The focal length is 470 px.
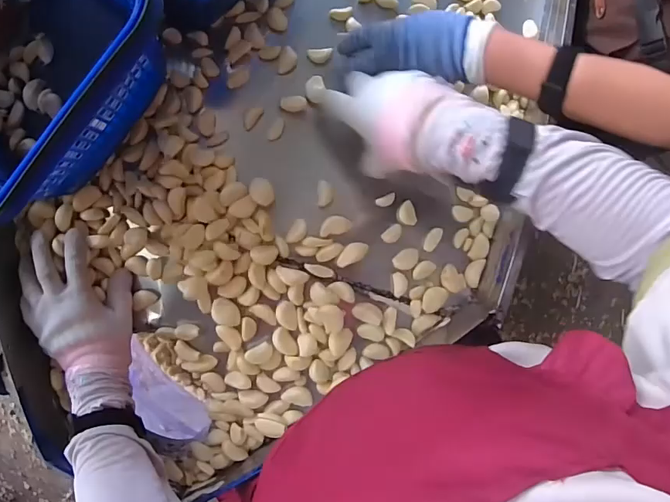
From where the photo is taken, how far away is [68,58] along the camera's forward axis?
429 mm

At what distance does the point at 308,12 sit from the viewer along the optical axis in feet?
1.645

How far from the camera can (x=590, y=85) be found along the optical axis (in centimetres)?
35.3

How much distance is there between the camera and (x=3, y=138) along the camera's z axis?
0.406m

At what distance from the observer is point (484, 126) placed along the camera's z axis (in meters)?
0.329

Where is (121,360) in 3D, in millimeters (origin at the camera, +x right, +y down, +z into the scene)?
(-216, 118, 440)

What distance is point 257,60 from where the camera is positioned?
480mm

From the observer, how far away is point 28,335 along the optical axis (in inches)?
17.13

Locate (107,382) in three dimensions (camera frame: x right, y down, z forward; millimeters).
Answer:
(-218, 134, 410)

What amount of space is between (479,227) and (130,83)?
0.386m

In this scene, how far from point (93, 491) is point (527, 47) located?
546 mm

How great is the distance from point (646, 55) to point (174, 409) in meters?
1.339

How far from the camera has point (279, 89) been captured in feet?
1.597

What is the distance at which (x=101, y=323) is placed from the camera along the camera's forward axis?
0.434m

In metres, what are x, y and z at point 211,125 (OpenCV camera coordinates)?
(-0.129, -0.128, 0.468)

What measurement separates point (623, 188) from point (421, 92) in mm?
177

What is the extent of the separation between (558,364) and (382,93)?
0.854 feet
